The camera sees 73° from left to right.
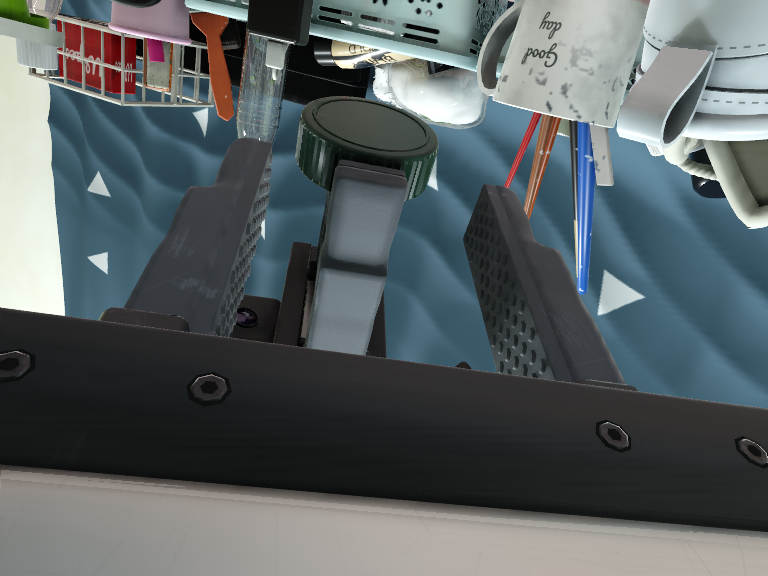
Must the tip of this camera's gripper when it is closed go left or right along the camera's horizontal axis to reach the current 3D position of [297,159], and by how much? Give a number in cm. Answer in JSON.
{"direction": "left", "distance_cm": 2.5}

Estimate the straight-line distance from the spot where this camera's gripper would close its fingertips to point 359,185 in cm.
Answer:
0.7

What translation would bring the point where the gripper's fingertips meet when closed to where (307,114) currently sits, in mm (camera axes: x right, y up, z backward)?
(-21, 27, -12)

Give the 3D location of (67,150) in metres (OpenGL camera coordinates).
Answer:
(-0.650, 0.282, -1.071)

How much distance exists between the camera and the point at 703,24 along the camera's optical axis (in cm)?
16.8

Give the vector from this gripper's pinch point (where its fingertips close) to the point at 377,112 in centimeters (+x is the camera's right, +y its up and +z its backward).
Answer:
(0.1, 3.2, -2.6)

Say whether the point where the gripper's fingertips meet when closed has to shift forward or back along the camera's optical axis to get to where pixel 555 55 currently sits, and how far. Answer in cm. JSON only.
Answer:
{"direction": "forward", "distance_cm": 13.3}

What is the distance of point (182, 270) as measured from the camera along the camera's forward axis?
0.091m

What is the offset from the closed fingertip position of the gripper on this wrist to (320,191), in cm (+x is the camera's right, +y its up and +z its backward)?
(-10.1, 13.1, -70.3)

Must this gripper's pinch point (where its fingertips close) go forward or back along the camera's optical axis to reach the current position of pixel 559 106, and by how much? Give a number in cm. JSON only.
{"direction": "forward", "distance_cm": 13.9}

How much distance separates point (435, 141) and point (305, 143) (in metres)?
0.041

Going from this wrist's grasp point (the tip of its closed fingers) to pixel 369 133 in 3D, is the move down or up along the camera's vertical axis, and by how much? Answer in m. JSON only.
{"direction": "up", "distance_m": 0.021}

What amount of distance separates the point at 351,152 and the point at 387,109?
0.039m

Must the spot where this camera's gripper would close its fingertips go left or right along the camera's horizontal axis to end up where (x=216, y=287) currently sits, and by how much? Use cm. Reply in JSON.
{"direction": "left", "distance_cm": 2.7}

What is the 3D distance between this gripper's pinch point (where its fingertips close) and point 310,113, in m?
0.036

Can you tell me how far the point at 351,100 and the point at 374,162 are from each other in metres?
0.040

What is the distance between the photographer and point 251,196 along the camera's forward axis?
11.6 cm

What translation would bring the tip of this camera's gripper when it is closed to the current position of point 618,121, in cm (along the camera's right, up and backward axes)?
(8.5, 3.1, -3.2)

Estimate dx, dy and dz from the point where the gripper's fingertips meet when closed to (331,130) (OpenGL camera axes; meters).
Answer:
(-0.013, 0.020, -0.006)

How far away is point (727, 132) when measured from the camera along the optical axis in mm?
174
